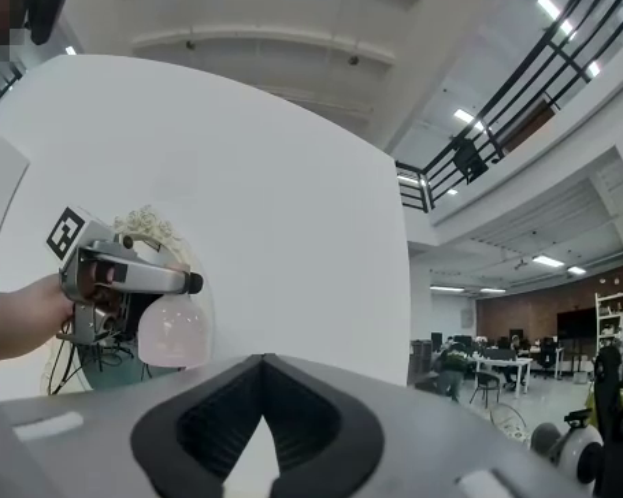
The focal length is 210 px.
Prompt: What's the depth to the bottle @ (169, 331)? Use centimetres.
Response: It's about 17.1 centimetres away.

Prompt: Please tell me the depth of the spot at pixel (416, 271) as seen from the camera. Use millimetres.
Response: The spot at pixel (416, 271) sits about 4356 millimetres away.

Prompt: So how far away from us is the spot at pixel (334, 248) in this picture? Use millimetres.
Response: I'd estimate 663 millimetres.

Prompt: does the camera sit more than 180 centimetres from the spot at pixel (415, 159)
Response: yes

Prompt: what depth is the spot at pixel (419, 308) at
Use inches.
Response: Somewhere near 163.4 inches.

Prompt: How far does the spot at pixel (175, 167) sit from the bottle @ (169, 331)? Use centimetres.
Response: Approximately 62.9 centimetres.

